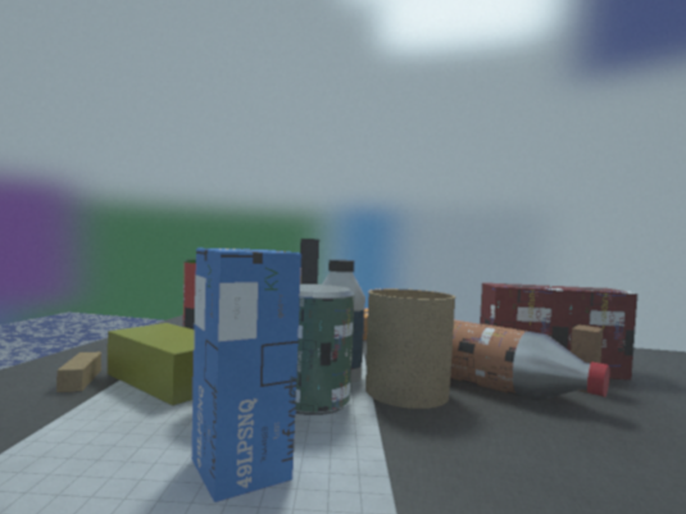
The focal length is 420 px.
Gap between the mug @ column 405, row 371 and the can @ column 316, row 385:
2.4 cm
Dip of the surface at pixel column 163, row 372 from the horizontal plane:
90 deg
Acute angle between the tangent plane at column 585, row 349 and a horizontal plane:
90 deg
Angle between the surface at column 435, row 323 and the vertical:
1 deg
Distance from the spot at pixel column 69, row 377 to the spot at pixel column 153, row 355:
8.7 cm
